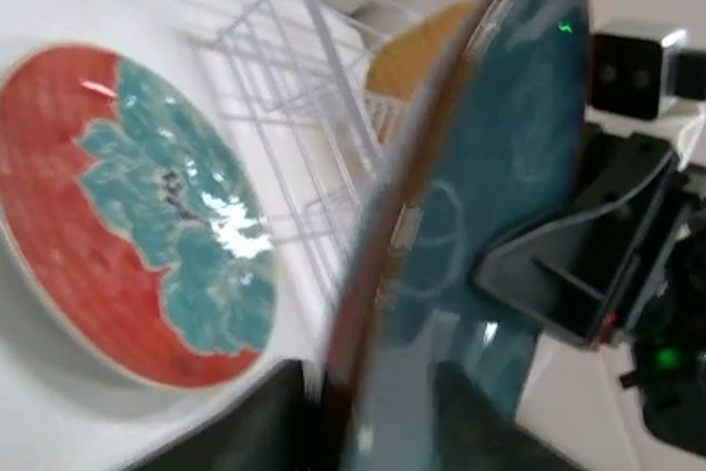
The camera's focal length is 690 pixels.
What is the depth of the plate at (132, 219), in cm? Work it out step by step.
Actual size ≈ 20.8 cm
Opposite edges: (16, 65), (245, 370)
Size in the image = √((245 - 16)² + (370 - 65)²) = 381 px
Distance = focal length × actual size / size in the image = 690 × 20.8 / 381 = 37.7 cm
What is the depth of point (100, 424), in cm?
34.8
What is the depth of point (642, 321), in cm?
36.1
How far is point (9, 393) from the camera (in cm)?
31.0
